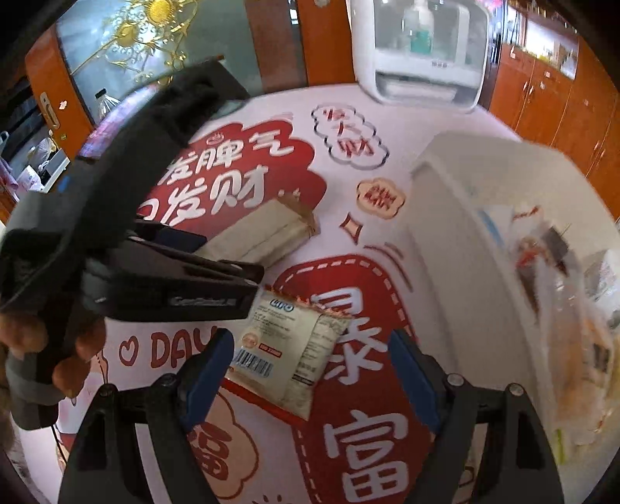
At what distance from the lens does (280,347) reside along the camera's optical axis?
0.468ft

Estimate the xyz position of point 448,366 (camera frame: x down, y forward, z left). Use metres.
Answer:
(0.069, 0.135, -0.097)

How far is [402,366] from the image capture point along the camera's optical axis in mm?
89

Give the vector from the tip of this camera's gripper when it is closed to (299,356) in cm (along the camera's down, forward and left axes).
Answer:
(1.9, 0.9, 0.8)

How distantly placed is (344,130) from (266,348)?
30.0cm

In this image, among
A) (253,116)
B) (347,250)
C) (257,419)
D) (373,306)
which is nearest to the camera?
(257,419)

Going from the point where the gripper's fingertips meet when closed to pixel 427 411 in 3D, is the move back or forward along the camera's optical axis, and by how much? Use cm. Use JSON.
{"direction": "back", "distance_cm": 6.8}

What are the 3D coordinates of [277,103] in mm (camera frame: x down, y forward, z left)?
(-326, 388, 67)

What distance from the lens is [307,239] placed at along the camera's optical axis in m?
0.20

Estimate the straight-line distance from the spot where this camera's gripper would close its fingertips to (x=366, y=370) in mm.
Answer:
50

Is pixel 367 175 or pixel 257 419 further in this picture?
pixel 367 175

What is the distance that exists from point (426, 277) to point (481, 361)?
85 mm

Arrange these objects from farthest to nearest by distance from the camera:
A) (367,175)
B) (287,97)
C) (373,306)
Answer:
(287,97), (367,175), (373,306)

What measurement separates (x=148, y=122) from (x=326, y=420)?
0.575ft

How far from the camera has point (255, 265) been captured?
17.2 cm

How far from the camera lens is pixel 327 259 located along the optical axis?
19.0 cm

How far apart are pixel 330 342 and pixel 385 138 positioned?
0.911ft

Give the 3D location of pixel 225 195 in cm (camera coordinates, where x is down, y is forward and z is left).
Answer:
(-8.0, 24.6, 9.5)

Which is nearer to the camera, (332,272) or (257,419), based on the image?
(257,419)

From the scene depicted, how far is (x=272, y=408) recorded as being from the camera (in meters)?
0.13

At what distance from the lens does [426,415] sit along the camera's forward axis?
61 millimetres

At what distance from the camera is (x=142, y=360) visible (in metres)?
0.16

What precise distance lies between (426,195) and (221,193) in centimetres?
21.4

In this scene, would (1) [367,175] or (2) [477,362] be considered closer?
(2) [477,362]

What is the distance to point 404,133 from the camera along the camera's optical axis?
0.29 metres

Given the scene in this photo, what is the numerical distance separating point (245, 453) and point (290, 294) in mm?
124

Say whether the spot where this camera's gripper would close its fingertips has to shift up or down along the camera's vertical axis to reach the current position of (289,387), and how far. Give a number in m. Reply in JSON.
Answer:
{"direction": "down", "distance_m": 0.038}
